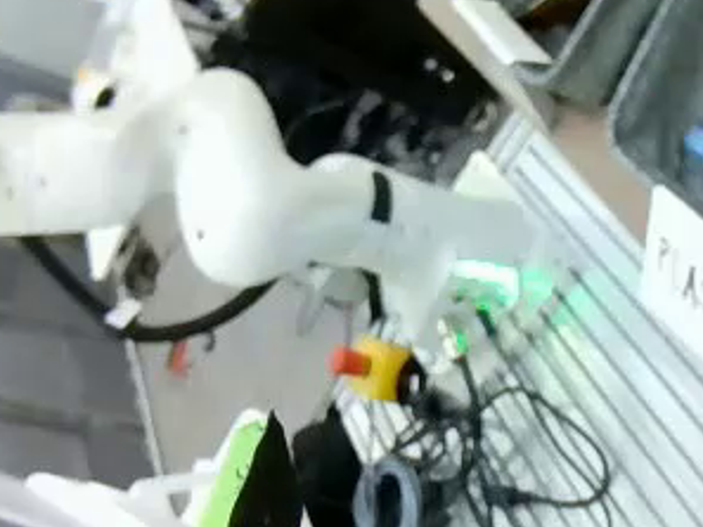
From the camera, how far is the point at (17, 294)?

383.8 cm

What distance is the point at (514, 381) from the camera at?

89.0 cm

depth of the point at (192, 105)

78.0 cm

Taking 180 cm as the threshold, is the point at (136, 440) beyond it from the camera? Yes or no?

yes

